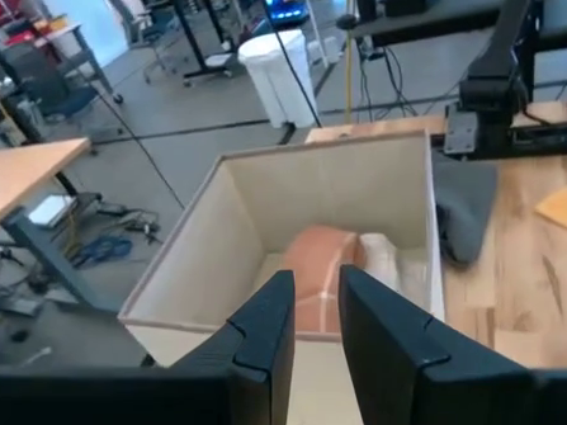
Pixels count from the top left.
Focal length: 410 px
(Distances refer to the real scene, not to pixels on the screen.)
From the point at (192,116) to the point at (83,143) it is 7.3 ft.
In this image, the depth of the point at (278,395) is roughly 0.2 ft.
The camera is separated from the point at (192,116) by 12.5 ft.
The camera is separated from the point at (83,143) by 5.5 ft.
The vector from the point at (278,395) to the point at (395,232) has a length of 1.7 ft.
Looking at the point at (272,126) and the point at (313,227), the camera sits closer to the point at (313,227).
